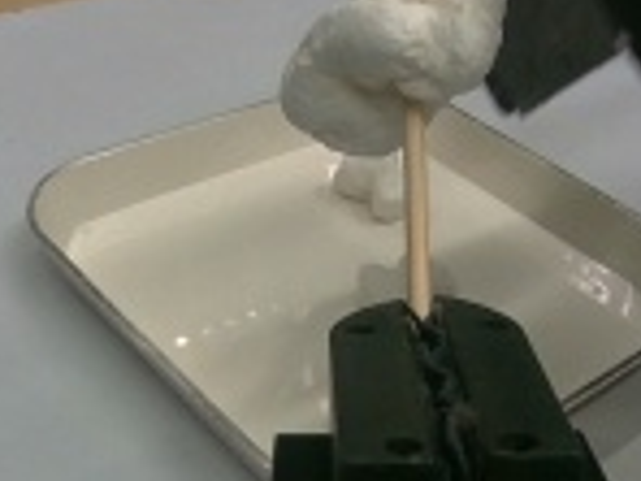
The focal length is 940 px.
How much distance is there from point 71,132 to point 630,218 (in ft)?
0.612

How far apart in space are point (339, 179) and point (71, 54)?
0.135 meters

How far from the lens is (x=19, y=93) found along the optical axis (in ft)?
1.144

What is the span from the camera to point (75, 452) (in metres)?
0.214

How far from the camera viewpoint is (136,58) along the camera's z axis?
0.380 meters

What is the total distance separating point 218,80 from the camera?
371 millimetres

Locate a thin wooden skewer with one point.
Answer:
[413, 210]

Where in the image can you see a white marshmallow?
[396, 32]

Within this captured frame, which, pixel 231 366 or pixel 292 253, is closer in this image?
pixel 231 366

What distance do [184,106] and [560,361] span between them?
0.565 feet

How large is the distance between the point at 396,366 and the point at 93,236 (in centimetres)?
20.1

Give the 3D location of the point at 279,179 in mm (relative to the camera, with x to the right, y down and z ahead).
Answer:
(-13, -19, 313)

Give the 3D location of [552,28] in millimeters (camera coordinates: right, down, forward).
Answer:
(40, -36, 166)

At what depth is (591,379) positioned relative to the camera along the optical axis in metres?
0.232

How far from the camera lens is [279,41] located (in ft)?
1.327

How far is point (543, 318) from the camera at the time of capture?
267mm

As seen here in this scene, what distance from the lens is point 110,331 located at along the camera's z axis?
250 mm

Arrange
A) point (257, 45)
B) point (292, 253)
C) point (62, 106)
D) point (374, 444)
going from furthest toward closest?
point (257, 45) → point (62, 106) → point (292, 253) → point (374, 444)

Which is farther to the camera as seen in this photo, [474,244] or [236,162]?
[236,162]
